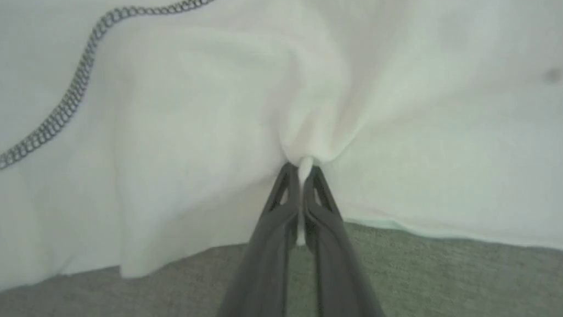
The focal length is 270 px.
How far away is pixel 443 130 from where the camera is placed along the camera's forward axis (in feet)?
0.320

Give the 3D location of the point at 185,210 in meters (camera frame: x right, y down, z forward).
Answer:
(-0.034, 0.018, 0.098)

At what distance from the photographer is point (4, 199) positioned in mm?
99

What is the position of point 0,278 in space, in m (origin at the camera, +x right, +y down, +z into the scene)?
(-0.104, 0.044, 0.099)

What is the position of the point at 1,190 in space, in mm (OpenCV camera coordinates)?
(-104, 12, 99)

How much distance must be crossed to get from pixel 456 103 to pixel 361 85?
0.122 feet

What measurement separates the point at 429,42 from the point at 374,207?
0.208 feet

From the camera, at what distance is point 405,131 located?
0.097 metres

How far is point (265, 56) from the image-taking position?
0.096 metres

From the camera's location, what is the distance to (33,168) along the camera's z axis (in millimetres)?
100

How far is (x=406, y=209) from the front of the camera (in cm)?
9.7

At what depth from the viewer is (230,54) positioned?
0.097 meters

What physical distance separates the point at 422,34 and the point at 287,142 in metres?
0.063

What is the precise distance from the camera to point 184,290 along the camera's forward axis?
0.102 m

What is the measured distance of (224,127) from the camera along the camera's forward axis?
0.099 m

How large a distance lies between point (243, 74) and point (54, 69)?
0.073 metres

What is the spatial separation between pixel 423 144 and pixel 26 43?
0.508 feet

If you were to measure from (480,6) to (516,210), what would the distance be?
0.254 ft
